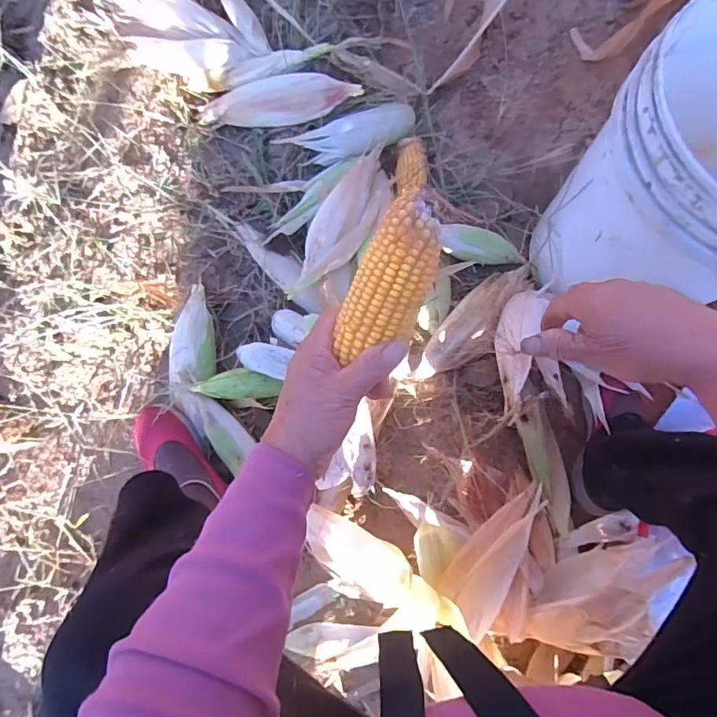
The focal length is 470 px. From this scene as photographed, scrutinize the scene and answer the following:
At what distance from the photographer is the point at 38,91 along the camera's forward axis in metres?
0.840

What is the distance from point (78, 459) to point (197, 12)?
2.557 feet

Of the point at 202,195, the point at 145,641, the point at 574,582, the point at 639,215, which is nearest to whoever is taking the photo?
the point at 145,641

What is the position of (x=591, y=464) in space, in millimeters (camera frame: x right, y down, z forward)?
(336, 152, 681)

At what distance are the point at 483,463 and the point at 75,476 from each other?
2.171 ft

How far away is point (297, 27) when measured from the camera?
79.8cm

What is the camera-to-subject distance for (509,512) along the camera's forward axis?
624mm

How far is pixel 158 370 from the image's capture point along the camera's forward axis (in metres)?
0.831

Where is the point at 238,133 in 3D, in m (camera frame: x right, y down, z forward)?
(-0.219, -0.411, 0.862)

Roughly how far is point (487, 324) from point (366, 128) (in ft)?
1.307

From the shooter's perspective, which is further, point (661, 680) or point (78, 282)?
point (78, 282)

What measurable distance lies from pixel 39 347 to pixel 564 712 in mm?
863

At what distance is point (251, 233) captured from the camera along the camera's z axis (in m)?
0.771

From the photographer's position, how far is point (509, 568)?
24.21 inches

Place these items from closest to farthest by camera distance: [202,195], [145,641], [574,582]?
[145,641] → [574,582] → [202,195]

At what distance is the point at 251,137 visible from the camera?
0.839 metres

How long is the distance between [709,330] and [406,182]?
0.614 meters

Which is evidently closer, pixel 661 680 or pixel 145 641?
pixel 145 641

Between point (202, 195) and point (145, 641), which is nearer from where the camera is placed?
point (145, 641)

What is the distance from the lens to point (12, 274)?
0.804 meters

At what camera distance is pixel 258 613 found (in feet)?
0.941

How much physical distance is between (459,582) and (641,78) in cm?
62.7

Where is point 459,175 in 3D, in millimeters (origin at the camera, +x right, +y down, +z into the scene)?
(173, -313, 811)
